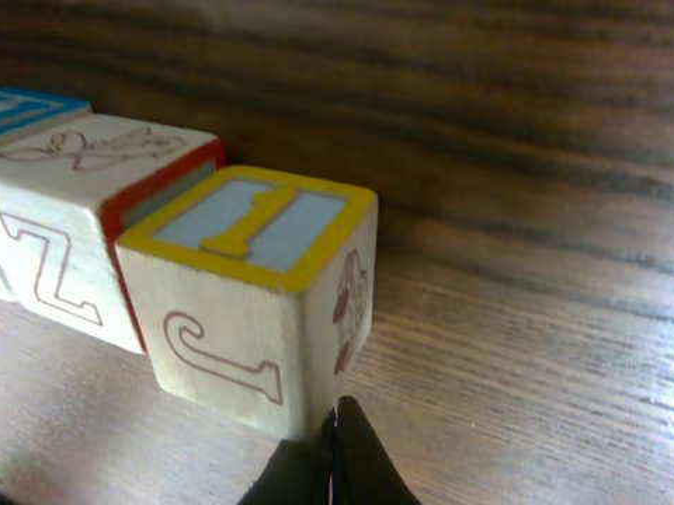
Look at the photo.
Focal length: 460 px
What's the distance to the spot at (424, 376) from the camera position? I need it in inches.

Roughly 4 inches from the viewpoint.

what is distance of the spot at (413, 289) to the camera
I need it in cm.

The depth is 8 centimeters.

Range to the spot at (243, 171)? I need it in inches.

Approximately 3 inches.

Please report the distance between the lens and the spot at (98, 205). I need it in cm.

Its depth is about 6 centimeters.

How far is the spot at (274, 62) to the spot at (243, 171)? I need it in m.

About 0.02 meters apart.

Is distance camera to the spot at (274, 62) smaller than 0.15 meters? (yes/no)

yes

